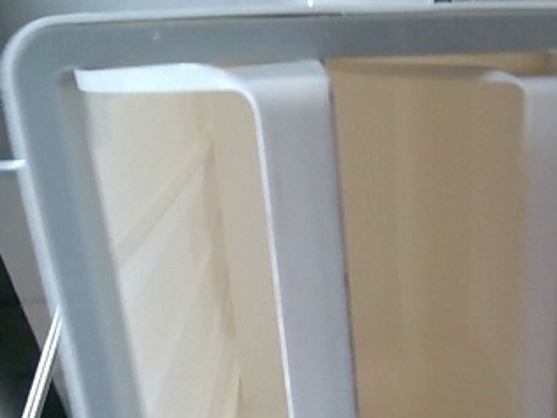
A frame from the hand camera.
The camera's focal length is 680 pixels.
From the camera's point of view, is pixel 229,20 more than 40cm away? No.
the depth at pixel 181,350? 28.2cm.
Depth of pixel 229,392 from the viewer? 39.4cm.
Pixel 155,324 is how far from the camera? 24.4cm.
Please identify which of pixel 512,102 and pixel 345,346 is nearest the camera. Pixel 345,346.
Estimate how far pixel 229,392 lies from pixel 229,20 in the physical scene. 27.1cm.
Give me the range from the camera to pixel 522,204. 19.2cm.
